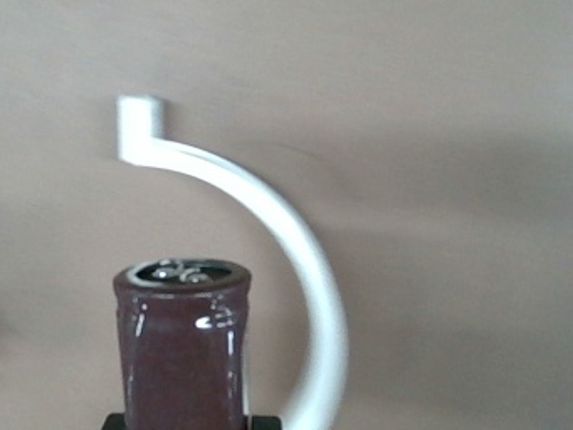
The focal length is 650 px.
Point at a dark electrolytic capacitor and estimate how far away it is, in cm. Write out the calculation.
Position in the image: (183, 306)
Edges: (125, 410), (244, 410)
Span in the image = 244 − 125 = 119 px
Physical span ≈ 2.6 cm
Distance from the camera = focal length × physical span / span in the image = 650 × 2.6 / 119 = 14.2 cm
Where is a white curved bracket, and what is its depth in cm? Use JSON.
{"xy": [311, 410], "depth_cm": 26.6}
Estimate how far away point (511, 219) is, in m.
0.27
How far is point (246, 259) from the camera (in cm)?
28.0
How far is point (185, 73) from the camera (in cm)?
26.7
